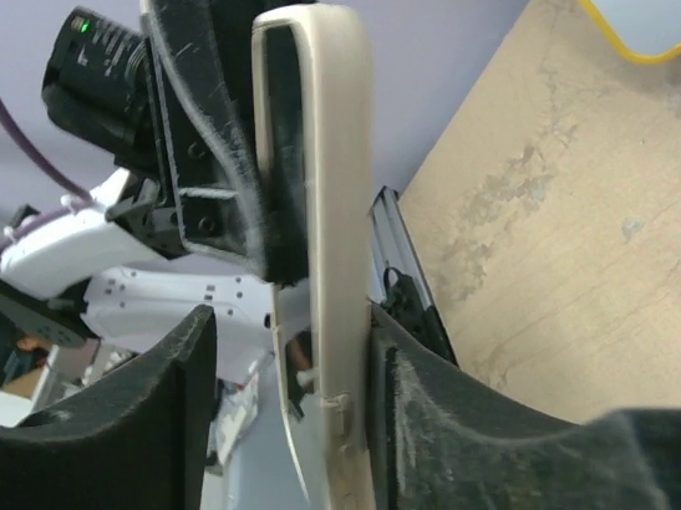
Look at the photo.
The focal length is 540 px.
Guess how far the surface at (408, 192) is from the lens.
71.0 cm

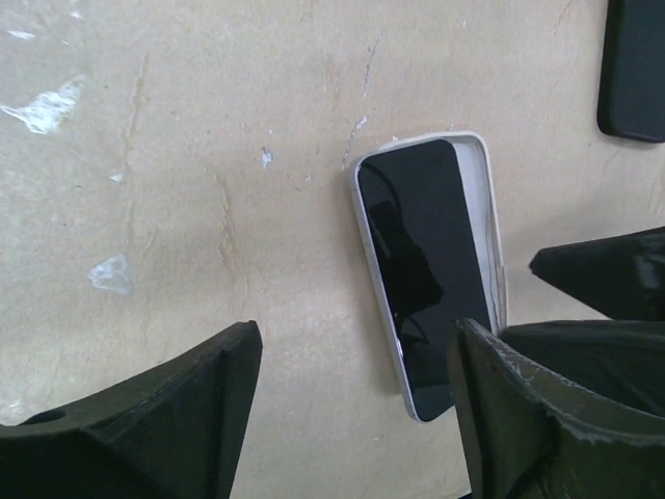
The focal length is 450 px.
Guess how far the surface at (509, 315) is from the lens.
28.2 cm

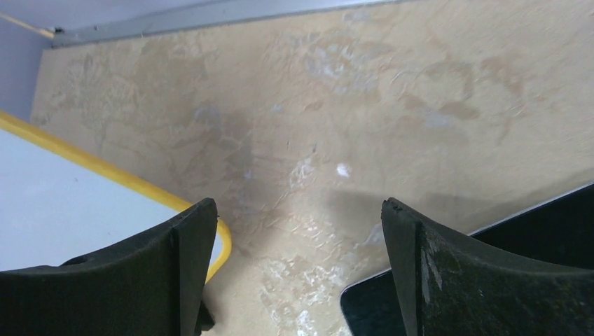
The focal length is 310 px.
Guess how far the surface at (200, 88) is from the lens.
26.5 cm

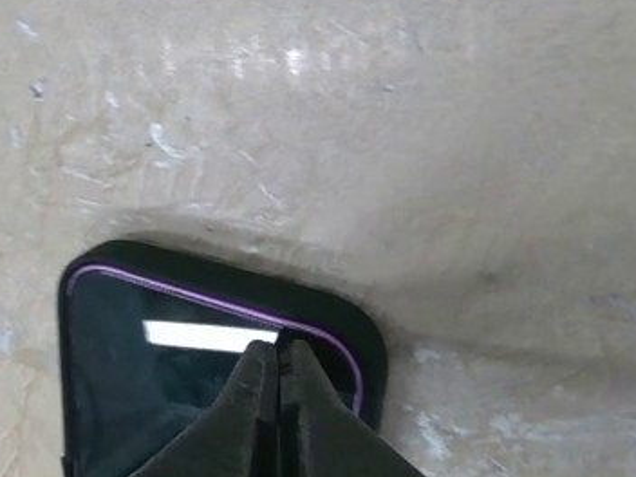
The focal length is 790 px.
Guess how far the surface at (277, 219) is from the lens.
15.9 cm

